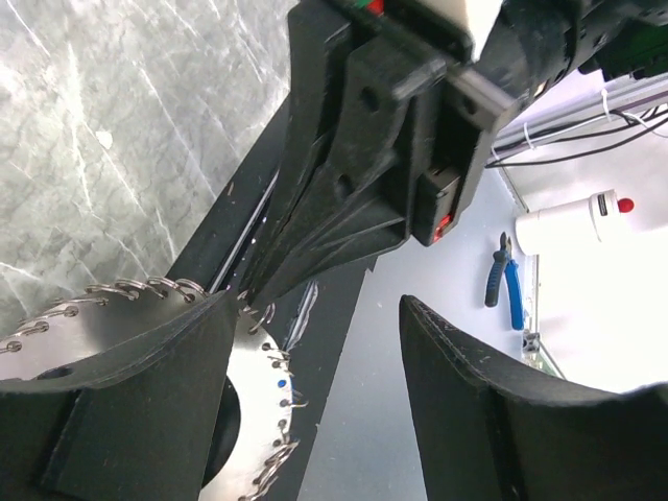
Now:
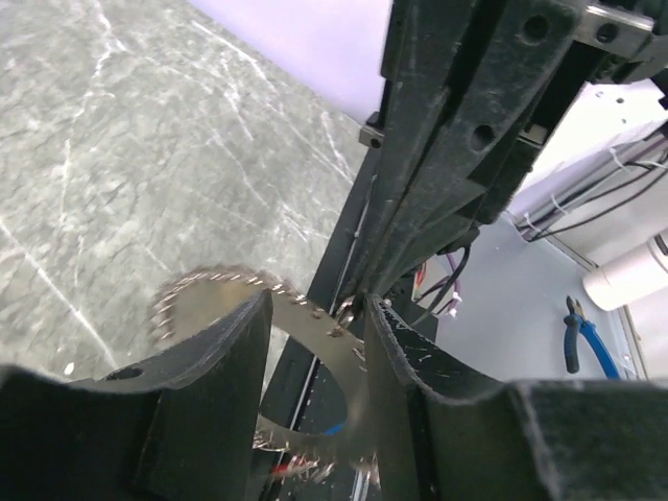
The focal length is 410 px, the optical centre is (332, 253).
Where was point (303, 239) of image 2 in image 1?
[257, 77]
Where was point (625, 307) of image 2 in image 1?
[538, 256]
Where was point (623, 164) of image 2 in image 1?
[609, 111]
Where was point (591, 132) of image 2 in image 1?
hidden
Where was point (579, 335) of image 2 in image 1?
[503, 272]
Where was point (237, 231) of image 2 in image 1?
[168, 31]
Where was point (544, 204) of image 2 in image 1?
[514, 131]
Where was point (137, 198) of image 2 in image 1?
out of view
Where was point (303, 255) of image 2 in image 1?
[254, 98]
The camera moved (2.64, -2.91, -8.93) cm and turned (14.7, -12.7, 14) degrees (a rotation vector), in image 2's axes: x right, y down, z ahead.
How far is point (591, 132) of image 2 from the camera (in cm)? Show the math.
Same point in image 1: hidden, so can't triangulate
Depth by eye ≈ 38.4 cm
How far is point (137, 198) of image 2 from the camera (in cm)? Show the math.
Same point in image 1: out of view, so can't triangulate
Depth by eye ≈ 37.5 cm
